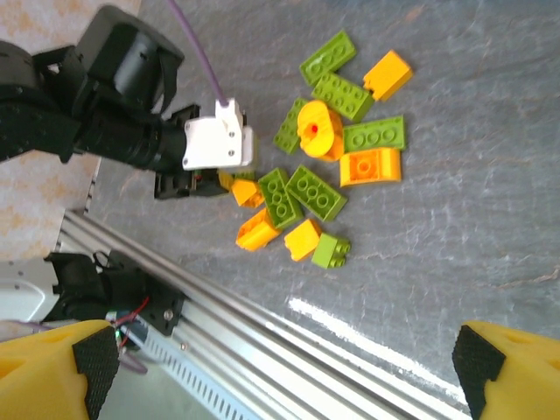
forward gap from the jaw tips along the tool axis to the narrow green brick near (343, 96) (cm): 31.3
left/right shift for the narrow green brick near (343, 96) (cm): 6.4 right
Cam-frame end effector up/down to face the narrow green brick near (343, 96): up
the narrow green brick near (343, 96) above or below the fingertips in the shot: above
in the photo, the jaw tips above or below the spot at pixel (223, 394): above
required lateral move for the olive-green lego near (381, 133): right
